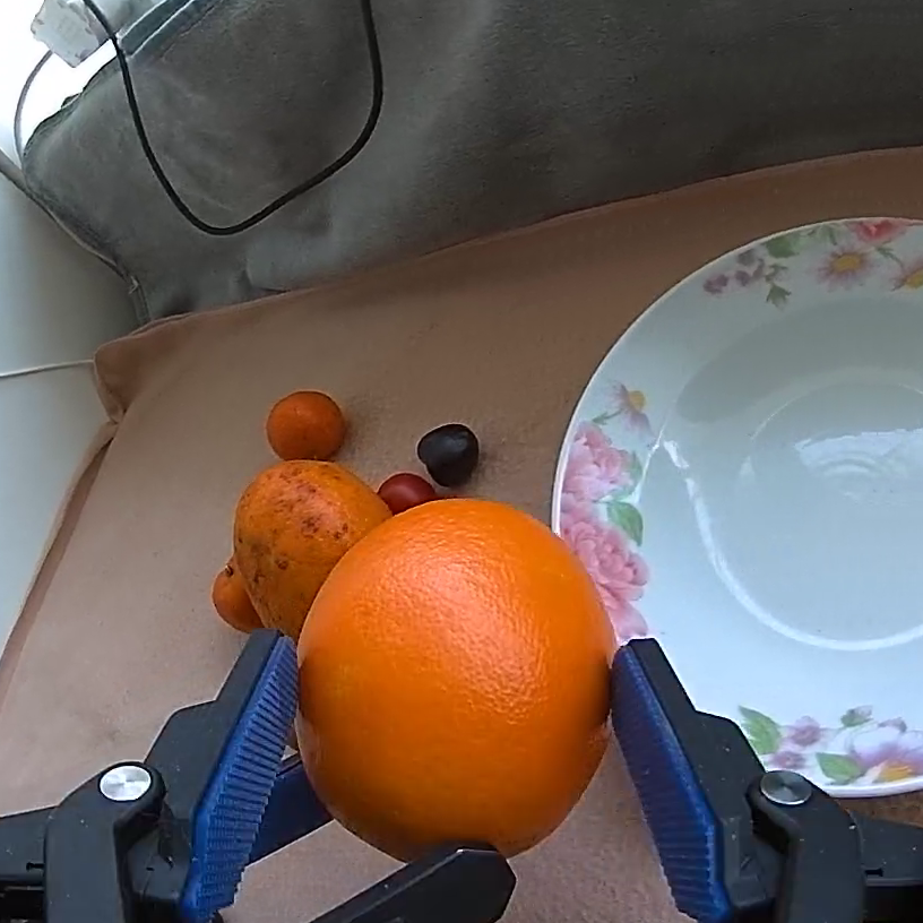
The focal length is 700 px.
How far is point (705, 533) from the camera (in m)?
0.204
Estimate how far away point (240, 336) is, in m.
0.459
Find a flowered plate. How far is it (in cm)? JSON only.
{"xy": [867, 466], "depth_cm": 18.4}
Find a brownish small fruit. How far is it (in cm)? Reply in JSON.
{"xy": [307, 425], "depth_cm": 32.4}
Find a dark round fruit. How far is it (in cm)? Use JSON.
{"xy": [445, 450], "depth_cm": 27.4}
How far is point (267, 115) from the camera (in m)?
0.297
